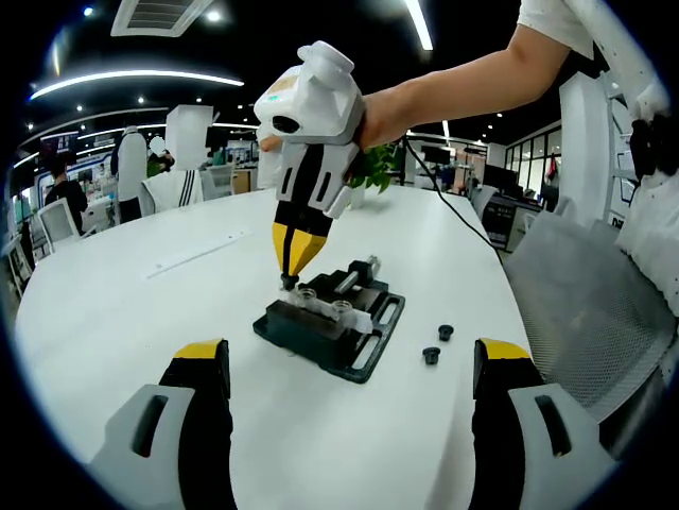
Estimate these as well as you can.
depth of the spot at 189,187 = 88 centimeters.
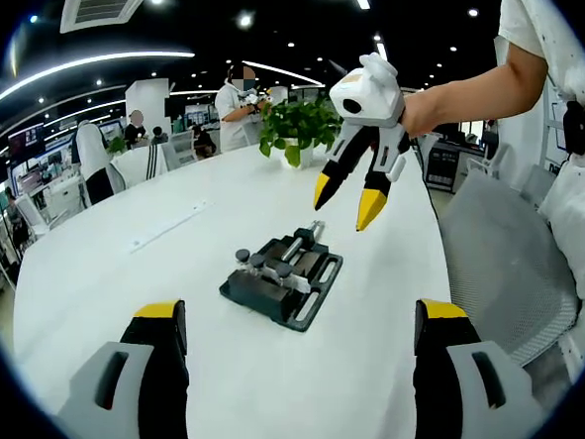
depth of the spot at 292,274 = 25 centimeters.
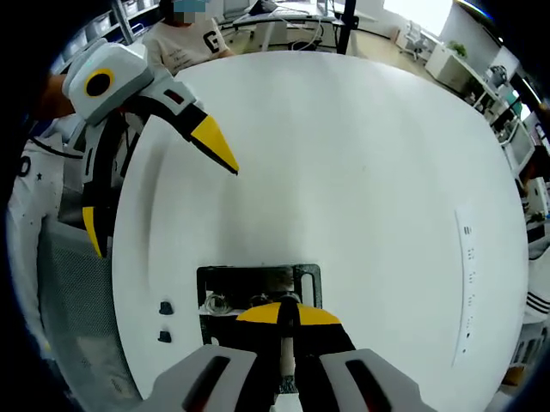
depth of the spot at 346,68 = 30 centimeters.
